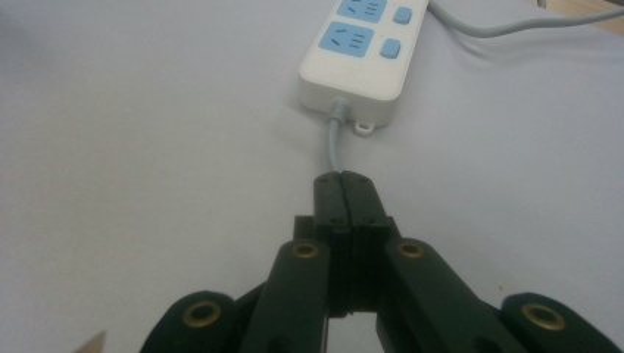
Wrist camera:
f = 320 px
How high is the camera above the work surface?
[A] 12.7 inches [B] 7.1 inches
B
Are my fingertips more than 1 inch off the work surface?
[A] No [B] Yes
B
